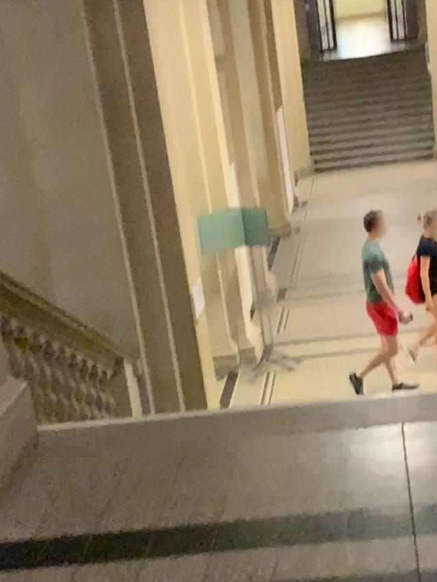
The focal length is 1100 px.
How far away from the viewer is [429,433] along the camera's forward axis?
3810mm

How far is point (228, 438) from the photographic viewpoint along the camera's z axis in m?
4.03

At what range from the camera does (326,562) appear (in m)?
3.08

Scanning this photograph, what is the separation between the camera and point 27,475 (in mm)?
3951

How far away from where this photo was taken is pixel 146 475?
384 centimetres

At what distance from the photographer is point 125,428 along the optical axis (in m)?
4.30
